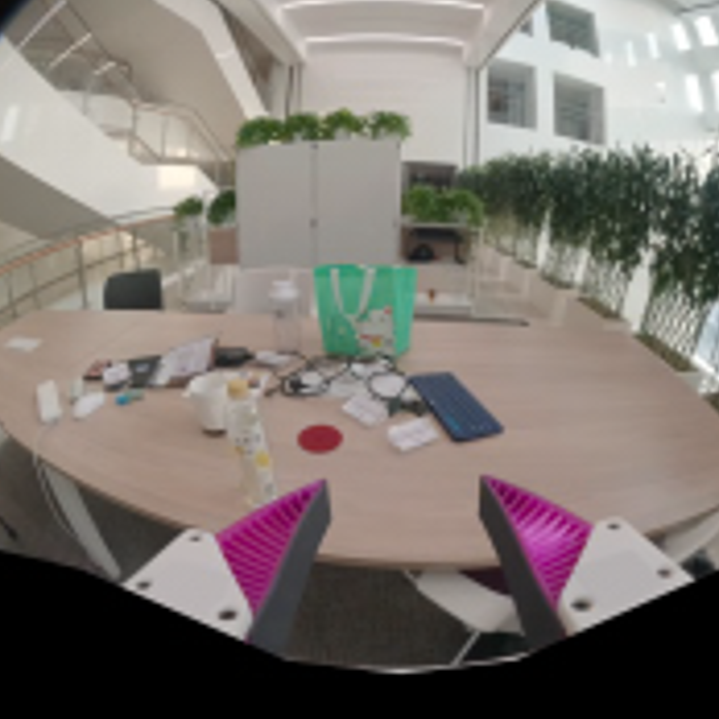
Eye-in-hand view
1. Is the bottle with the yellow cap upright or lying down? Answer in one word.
Upright
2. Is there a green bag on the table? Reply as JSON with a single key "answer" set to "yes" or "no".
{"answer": "yes"}
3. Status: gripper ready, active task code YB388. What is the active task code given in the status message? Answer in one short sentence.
The active task code is YB388.
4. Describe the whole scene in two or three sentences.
A wooden table in a bright, modern indoor space holds a green bag, bottles, a keyboard, a red disc, and a clutter of cables and papers. Two gripper fingers with magenta ribbed inner surfaces reach in from the bottom of the view. Behind the table are a pale cabinet topped with plants, a row of tall greenery on the right, and railings on the left.
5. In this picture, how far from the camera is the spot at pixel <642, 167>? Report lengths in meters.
About 1.82 m
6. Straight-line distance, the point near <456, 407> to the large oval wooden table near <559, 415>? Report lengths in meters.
About 0.25 m
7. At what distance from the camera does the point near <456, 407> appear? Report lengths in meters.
About 0.79 m
